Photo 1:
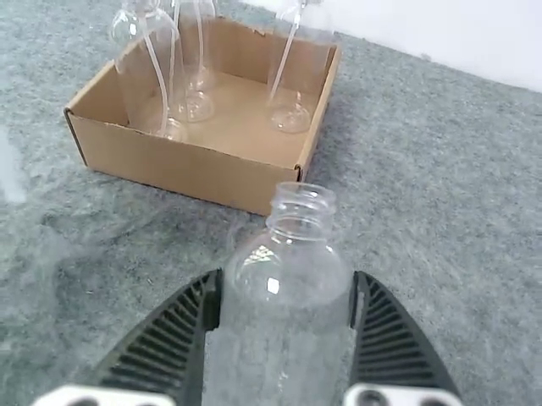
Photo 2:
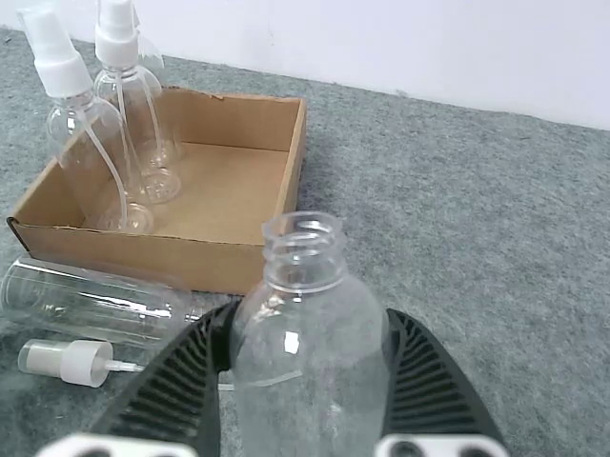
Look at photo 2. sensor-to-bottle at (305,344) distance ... 11.2 centimetres
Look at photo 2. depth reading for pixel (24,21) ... 20.1 centimetres
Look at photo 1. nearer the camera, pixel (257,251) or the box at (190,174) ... pixel (257,251)
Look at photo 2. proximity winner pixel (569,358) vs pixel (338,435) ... pixel (338,435)
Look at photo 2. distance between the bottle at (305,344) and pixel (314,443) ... 2.7 centimetres
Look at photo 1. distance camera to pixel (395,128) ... 33.8 centimetres
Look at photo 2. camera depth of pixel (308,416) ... 11.4 centimetres
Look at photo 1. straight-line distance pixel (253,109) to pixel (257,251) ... 22.9 centimetres
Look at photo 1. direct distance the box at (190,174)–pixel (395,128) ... 18.8 centimetres
